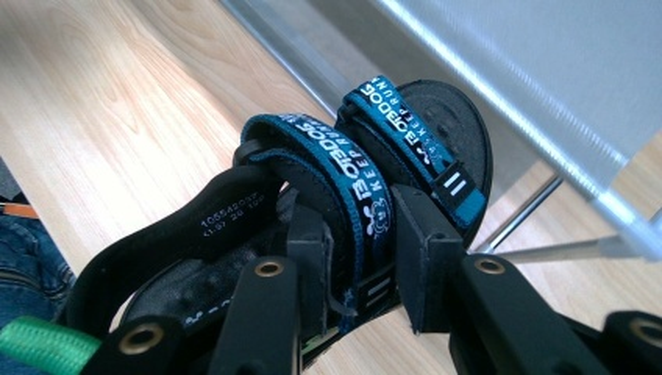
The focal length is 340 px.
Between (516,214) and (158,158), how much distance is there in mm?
374

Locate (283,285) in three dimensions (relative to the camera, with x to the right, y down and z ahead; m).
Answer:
(-0.009, 0.019, 0.065)

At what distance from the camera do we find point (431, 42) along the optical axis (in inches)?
6.78

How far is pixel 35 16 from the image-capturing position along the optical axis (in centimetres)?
40.2

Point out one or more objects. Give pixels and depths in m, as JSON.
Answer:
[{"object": "sandal", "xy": [344, 180], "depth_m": 0.091}, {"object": "table", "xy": [117, 94], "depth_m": 0.376}]

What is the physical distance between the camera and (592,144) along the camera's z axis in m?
0.16

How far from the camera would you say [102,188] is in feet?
1.14

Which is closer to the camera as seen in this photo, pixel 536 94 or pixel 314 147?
pixel 314 147

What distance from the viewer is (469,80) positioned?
17.1 cm

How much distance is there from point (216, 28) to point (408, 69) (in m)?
0.23

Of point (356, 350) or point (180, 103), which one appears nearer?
point (356, 350)

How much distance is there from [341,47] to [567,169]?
11.74 inches

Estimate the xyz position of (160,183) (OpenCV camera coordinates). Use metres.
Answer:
(-0.176, -0.004, 0.349)

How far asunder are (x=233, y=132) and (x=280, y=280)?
0.32m

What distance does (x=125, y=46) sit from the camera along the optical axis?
39.2 centimetres

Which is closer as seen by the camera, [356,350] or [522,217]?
[356,350]

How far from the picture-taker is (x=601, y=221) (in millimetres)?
341

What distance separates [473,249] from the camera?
333mm
